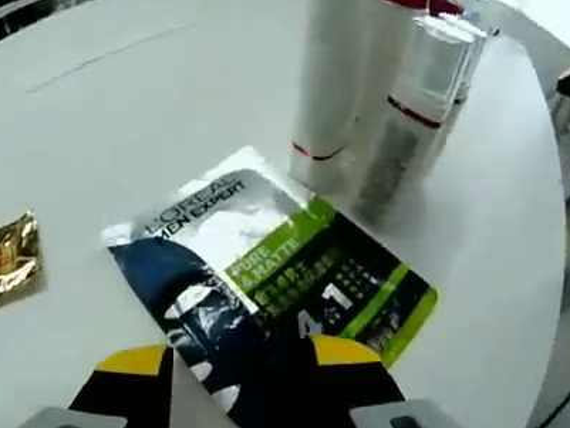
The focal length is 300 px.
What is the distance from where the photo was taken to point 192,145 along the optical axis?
0.700 ft

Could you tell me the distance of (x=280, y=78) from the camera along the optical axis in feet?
0.95

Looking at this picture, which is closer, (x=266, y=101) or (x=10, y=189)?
(x=10, y=189)

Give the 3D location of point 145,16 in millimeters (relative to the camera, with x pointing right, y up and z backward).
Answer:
(-244, 375, -433)

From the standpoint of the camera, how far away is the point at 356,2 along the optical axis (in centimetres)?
10.3

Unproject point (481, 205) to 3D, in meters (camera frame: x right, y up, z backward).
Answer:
(0.166, 0.005, -0.213)

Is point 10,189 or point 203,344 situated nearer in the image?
point 203,344

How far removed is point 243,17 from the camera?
1.404ft

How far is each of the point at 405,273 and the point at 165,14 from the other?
56.0cm

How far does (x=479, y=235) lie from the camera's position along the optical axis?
0.635 feet

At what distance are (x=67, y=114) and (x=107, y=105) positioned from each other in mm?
45

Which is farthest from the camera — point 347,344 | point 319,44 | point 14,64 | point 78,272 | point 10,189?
point 14,64

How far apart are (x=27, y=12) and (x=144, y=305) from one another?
311.9cm

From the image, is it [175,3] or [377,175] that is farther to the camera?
[175,3]

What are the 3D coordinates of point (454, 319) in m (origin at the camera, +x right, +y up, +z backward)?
(0.104, -0.062, -0.152)

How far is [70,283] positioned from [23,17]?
3.10 m

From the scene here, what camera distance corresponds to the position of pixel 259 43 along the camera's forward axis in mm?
352

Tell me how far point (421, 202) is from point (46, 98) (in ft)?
1.29

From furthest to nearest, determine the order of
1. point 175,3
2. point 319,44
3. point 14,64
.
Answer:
1. point 175,3
2. point 14,64
3. point 319,44

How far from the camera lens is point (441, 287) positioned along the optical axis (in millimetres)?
165

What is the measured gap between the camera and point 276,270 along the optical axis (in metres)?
0.16

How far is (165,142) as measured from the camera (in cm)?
21.3

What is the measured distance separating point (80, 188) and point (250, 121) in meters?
0.14
